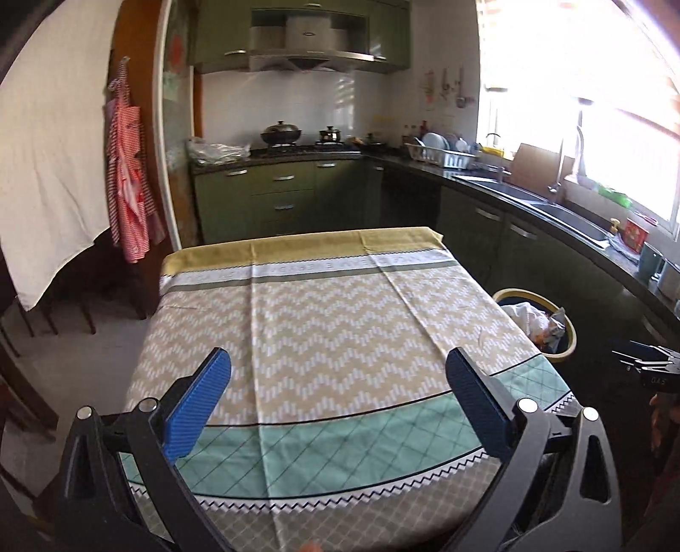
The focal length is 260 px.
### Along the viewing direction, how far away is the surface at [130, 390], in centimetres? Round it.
~24 centimetres.

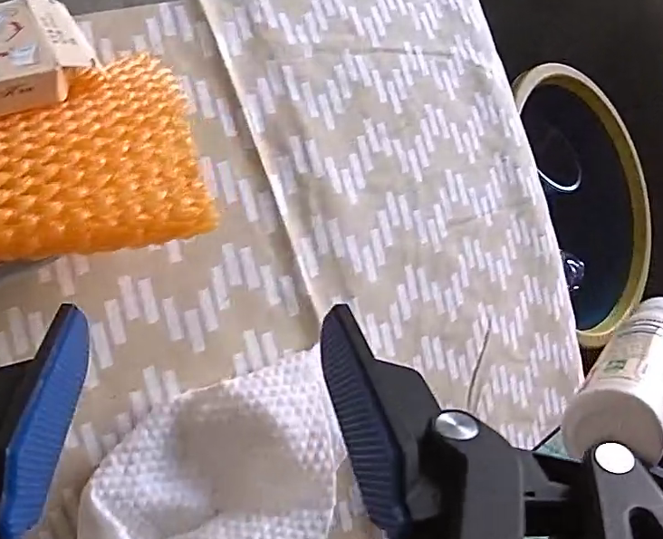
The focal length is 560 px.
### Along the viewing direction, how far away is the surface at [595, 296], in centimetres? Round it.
~48 centimetres.

